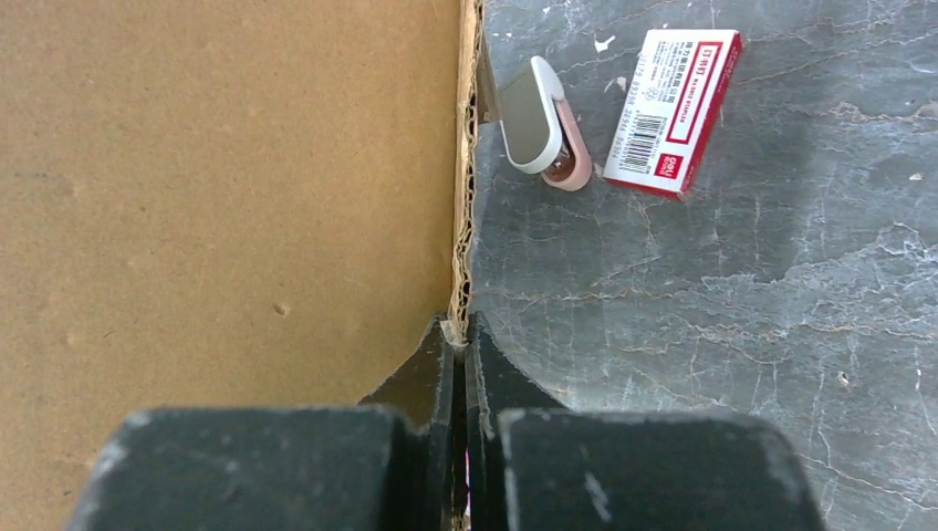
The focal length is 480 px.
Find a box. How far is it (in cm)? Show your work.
Location: (688, 58)
Endpoints: (644, 190), (698, 30)
Apparent size = sqrt((698 - 644)^2 + (190 - 30)^2) = 169 px
Actual size: about 7.0 cm
Distance from the camera = focal length * actual size / apparent size = 480 * 7.0 / 169 = 19.9 cm
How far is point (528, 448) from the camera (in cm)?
3.3
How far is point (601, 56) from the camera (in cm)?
24.5
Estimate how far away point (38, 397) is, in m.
0.102
